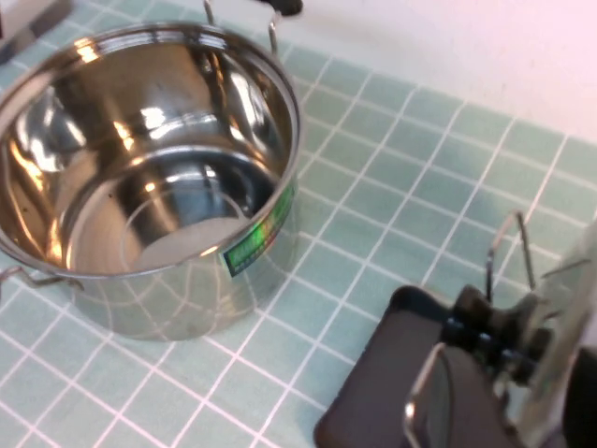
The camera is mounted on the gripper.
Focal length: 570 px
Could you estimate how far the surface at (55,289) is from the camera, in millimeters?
approximately 482 mm
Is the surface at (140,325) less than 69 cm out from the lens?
yes
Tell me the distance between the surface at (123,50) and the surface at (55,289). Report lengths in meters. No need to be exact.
approximately 0.21 m
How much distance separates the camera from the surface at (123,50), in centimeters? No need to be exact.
approximately 47 cm
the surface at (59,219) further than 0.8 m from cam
no
